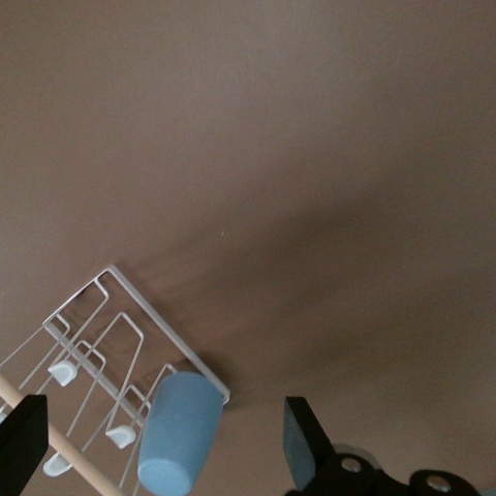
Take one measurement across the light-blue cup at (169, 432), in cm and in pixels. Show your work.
Real size ≈ 6.8 cm
Edges: (145, 425), (210, 444)
Size in pixels = √((210 - 145)² + (444 - 425)²) = 68 px
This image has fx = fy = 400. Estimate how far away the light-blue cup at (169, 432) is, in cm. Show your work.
Distance = focal length · real size / size in pixels = 400 · 6.8 / 68 = 40.0 cm
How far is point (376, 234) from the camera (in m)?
0.409
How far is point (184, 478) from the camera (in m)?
0.359
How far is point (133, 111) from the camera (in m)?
0.409
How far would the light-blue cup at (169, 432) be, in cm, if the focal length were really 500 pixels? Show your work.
Distance = focal length · real size / size in pixels = 500 · 6.8 / 68 = 50.0 cm
